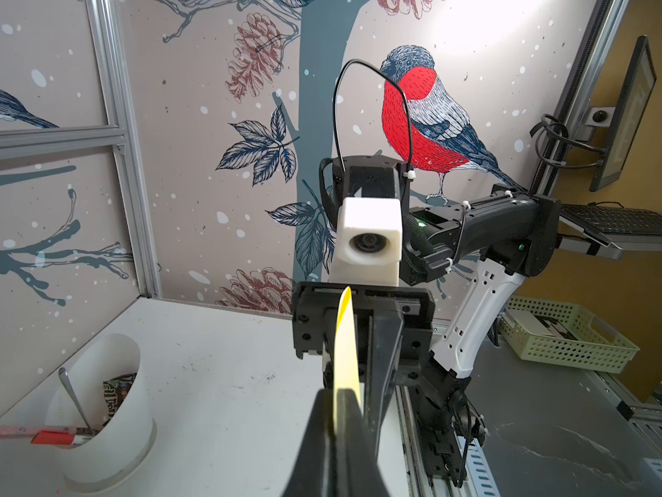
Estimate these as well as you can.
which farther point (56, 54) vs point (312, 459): Point (56, 54).
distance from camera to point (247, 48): 24.0 inches.
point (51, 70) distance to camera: 21.2 inches.
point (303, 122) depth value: 26.1 inches.
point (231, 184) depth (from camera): 28.9 inches.
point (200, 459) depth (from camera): 18.7 inches.
